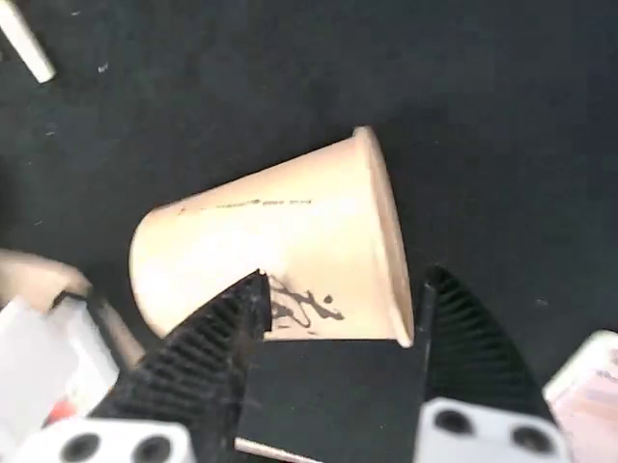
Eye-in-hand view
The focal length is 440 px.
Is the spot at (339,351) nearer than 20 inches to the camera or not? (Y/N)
Y
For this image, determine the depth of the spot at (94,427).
3.0 inches
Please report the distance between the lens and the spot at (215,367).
3.8 inches
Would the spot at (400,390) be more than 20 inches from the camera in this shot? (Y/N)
N
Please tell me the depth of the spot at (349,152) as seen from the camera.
5.5 inches
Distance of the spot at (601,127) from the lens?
6.4 inches
